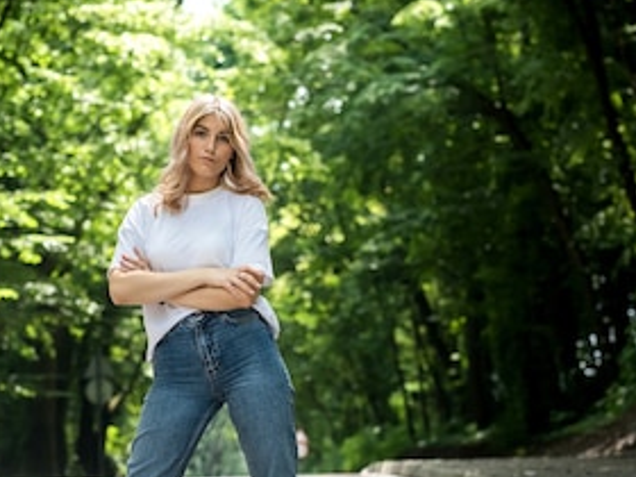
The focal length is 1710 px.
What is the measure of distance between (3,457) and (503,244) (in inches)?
917

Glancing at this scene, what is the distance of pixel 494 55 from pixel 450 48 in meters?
0.73

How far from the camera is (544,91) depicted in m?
26.4

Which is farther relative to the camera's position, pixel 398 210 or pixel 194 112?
pixel 398 210

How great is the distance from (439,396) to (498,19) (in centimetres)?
2096

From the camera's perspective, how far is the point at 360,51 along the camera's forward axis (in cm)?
3065

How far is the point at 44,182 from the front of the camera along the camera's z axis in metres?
29.3

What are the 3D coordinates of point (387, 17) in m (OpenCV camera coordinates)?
(1.25, -4.02, 31.40)

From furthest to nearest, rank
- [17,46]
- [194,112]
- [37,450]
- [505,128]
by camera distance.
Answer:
[37,450] → [505,128] → [17,46] → [194,112]

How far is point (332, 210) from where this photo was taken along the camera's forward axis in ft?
130

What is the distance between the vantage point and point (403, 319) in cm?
4899

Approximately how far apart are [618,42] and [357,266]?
1086 centimetres

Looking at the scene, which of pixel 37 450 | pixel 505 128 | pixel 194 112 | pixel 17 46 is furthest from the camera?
pixel 37 450

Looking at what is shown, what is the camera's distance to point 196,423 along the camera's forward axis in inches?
232

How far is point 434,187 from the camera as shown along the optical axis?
31.3 metres

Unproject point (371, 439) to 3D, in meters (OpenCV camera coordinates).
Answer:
(1.76, 6.65, 56.70)

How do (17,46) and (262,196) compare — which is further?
(17,46)

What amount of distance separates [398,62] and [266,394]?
2476cm

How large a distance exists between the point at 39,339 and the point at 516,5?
15.3 m

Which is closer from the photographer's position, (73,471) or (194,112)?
(194,112)

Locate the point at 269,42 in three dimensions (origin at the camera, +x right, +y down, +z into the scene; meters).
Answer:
(-0.93, -3.72, 32.62)

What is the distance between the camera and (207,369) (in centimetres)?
583

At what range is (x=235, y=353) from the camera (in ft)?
19.1
